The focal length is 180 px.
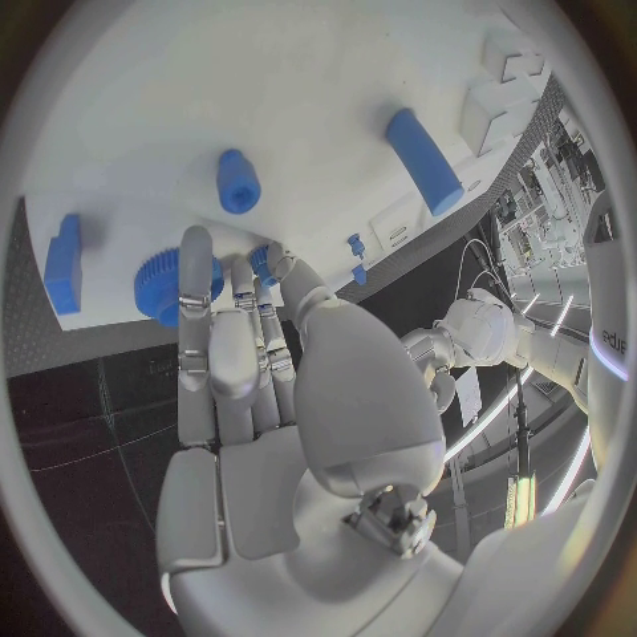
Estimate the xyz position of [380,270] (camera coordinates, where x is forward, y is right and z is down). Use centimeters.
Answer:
(39.4, 15.7, -8.9)

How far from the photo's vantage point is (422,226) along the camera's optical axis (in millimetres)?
231

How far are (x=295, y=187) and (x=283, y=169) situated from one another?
0.01 metres

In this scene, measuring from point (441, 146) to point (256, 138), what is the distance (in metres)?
0.14

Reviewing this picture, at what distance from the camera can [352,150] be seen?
6.6cm

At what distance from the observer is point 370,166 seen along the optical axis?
0.261 ft

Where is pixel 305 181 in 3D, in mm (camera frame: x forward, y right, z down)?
(75, -3, -52)

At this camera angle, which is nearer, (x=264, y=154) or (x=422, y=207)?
(x=264, y=154)

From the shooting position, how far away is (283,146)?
0.178 feet

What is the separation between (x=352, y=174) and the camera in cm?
8.1

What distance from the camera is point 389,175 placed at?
0.09 meters

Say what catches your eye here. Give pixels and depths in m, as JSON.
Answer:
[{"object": "blue toothed gear", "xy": [162, 283], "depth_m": 0.080}]

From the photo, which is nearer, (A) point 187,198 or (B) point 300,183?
(A) point 187,198

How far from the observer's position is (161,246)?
0.07 meters

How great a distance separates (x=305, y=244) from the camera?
151 millimetres

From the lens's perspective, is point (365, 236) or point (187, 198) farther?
point (365, 236)

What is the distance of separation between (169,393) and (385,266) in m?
0.79

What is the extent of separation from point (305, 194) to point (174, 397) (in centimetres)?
74.3
